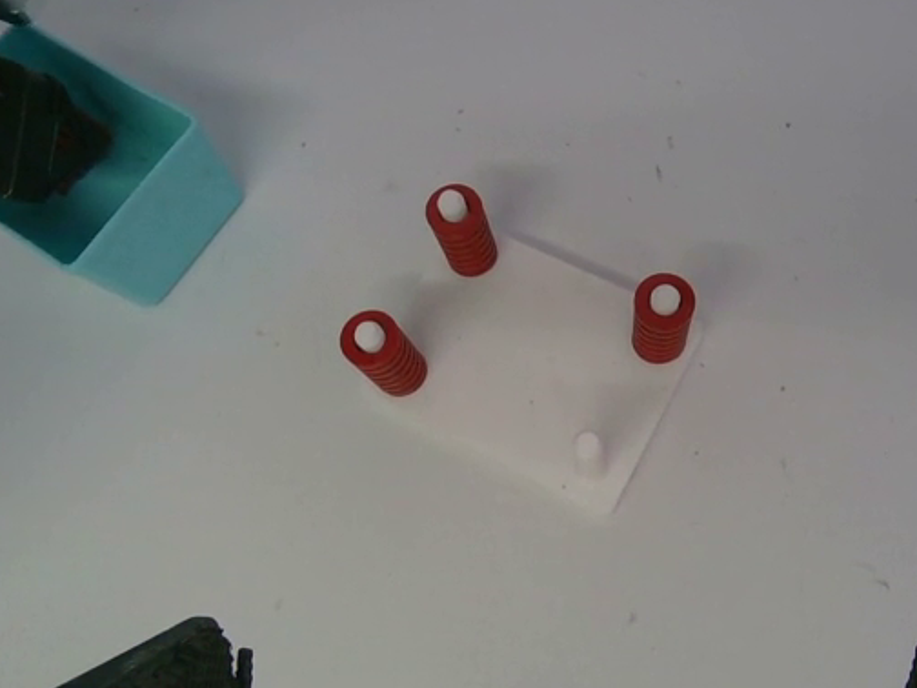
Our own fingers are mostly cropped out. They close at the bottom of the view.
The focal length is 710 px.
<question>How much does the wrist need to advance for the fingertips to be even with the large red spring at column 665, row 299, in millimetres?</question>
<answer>266 mm from the fingertips.</answer>
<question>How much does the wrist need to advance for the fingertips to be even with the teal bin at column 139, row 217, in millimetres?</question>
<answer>320 mm from the fingertips.</answer>
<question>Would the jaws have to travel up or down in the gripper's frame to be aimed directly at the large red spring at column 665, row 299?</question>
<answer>Move down.</answer>
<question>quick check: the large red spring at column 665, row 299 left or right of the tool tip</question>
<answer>Confirmed: right.</answer>
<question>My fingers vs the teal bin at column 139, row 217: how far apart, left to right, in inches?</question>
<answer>Approximately 9.1 in to the left.</answer>
